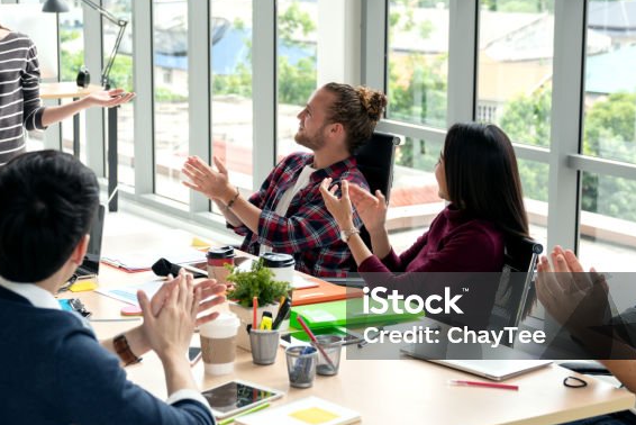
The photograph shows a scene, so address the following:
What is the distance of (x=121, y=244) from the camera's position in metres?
6.57

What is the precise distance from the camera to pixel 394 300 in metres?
2.98

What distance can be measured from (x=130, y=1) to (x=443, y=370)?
523cm

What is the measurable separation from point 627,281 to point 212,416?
2.80 m

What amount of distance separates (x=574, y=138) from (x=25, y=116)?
216 centimetres

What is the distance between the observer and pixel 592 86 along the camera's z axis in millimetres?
4703

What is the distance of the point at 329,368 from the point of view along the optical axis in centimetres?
255

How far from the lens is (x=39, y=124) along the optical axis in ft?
15.1

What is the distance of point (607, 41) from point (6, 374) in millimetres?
3314

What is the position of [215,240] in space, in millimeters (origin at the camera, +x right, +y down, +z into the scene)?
(-581, 156, 6707)

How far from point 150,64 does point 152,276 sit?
423 cm

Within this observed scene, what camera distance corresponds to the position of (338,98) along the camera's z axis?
3.69 m

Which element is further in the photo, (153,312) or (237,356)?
(237,356)

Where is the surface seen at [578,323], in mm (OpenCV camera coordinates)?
(539, 230, 2522)

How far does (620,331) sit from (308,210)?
4.32ft

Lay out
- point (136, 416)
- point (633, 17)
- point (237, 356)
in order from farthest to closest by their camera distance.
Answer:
1. point (633, 17)
2. point (237, 356)
3. point (136, 416)

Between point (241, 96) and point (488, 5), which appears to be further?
point (241, 96)

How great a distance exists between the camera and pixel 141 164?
7.57 meters

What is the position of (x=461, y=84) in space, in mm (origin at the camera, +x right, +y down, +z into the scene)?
(620, -554, 5211)

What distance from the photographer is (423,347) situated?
2.70 m

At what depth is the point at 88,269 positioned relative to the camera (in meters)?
3.31

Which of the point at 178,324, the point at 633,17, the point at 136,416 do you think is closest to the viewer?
the point at 136,416

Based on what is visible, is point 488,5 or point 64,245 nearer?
point 64,245
